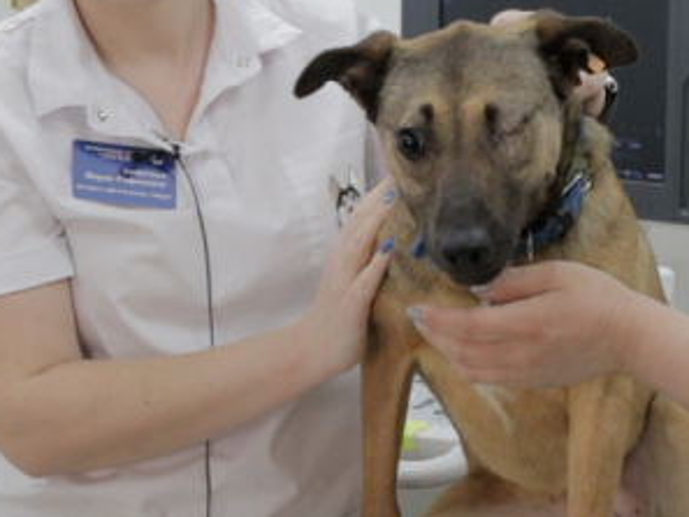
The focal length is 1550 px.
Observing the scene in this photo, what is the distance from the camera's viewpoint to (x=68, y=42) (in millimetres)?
1613

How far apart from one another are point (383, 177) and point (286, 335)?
0.87 ft

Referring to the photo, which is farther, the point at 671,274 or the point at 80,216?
the point at 671,274

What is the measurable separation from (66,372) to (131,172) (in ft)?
0.67

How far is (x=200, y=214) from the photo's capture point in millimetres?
1600

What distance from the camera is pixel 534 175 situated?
145 centimetres

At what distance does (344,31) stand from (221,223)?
290 mm

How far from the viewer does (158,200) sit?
159 centimetres

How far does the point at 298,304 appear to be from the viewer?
1685 millimetres

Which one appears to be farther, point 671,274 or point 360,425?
point 671,274

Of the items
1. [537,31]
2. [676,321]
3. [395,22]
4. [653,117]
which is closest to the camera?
[676,321]

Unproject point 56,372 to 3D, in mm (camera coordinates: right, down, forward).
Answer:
(-267, 105, 1542)

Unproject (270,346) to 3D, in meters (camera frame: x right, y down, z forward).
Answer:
(-0.07, 0.08, 1.52)

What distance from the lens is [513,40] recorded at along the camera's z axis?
149cm

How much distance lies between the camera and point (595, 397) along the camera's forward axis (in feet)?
4.88

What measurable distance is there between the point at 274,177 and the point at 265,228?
60mm

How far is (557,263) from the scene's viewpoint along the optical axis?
134cm

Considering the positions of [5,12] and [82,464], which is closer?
[82,464]

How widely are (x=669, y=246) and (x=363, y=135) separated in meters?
1.00

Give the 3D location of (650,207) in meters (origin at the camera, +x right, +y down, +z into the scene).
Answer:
(0.41, -0.07, 2.07)

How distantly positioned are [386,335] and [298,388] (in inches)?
4.1

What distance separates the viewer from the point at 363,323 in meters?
1.54

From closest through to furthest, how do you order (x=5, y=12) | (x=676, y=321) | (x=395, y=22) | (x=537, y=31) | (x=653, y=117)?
(x=676, y=321) < (x=537, y=31) < (x=653, y=117) < (x=395, y=22) < (x=5, y=12)
